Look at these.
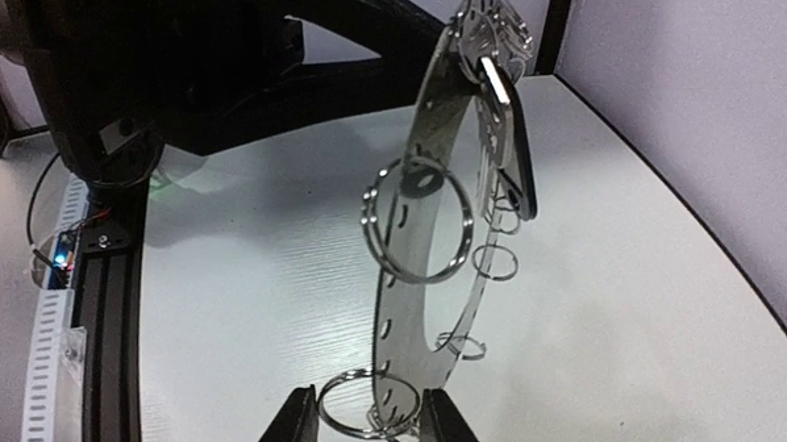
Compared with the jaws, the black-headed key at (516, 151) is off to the right.
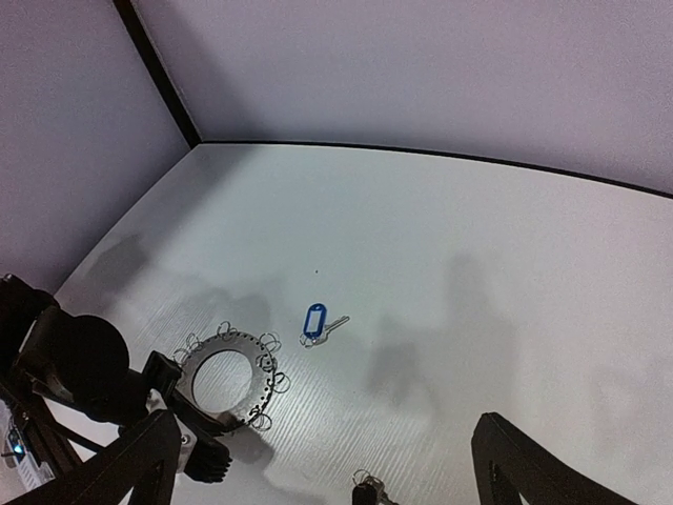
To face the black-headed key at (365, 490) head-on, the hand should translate 3.5 cm right and 23.4 cm down.
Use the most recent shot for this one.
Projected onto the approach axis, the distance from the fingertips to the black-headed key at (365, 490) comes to 10.0 cm.
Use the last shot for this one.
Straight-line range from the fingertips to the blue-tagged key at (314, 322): 34.1 cm.
